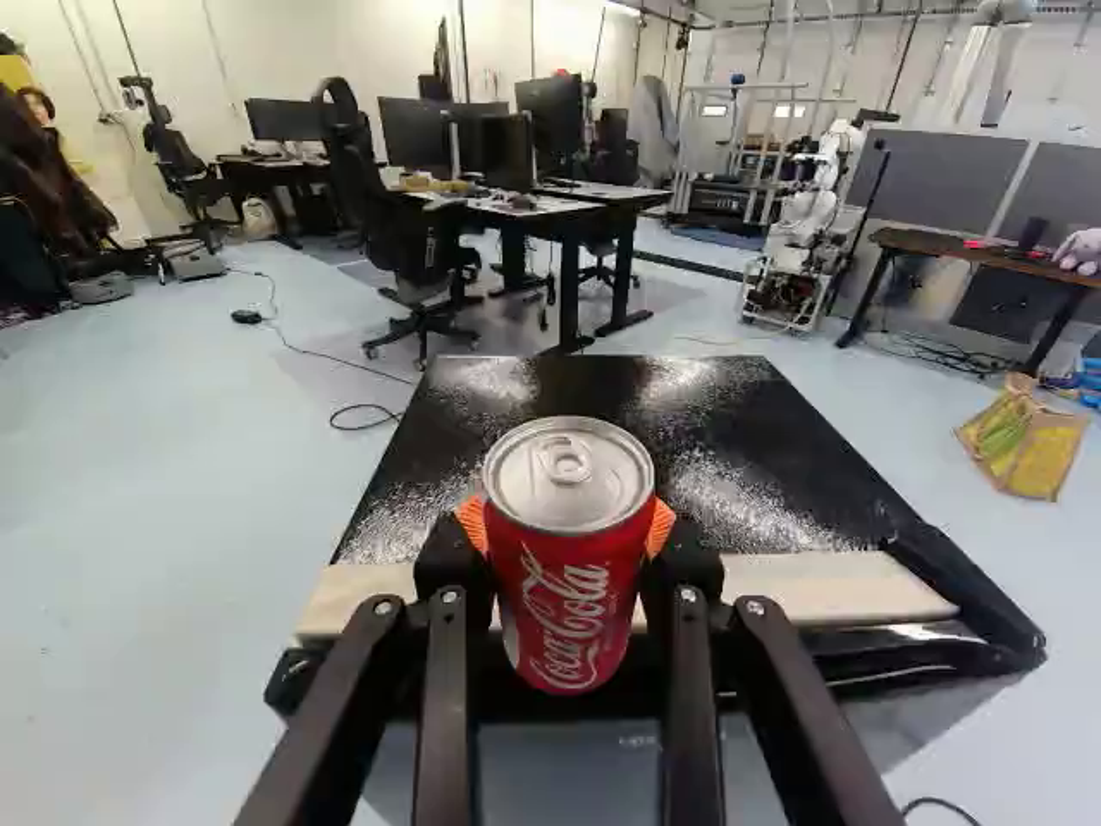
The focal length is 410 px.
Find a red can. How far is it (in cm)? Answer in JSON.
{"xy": [568, 477], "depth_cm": 13.1}
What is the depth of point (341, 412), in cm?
182.9
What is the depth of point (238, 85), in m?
4.006
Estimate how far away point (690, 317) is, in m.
2.993
